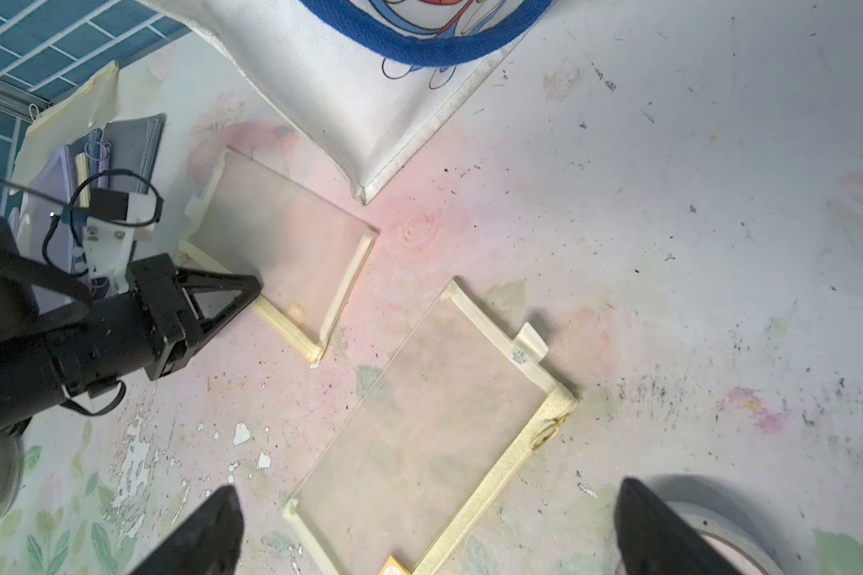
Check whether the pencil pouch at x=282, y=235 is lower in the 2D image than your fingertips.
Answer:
No.
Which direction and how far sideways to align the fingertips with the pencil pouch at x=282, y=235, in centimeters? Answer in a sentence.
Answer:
For the fingers to line up with the pencil pouch at x=282, y=235, the hand should shift 13.5 centimeters left.
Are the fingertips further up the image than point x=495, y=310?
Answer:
No.
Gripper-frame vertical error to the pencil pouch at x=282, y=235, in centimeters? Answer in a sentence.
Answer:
For the arm to point straight at the pencil pouch at x=282, y=235, its up/down shift in the tool frame is 7.4 centimeters down.
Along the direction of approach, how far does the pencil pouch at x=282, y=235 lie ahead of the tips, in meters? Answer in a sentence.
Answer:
Only counting the approach direction, the pencil pouch at x=282, y=235 is forward of the fingertip plane by 0.313 meters.
